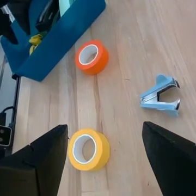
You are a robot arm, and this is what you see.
[request] Should the jaws be shifted right to match up with the blue-grey stapler remover near (150,99)?
[reply] yes
[request] How far forward along the tool axis does the blue-grey stapler remover near (150,99) sit relative to the gripper's fingertips? A rough figure will do. Reply in plain English.
[reply] Still 0.13 meters.
[request] Which way, up or down in the wrist camera picture, should the jaws move so they point straight at the yellow tape near (88,149)? Reply in plain English.
[reply] I'd say down.
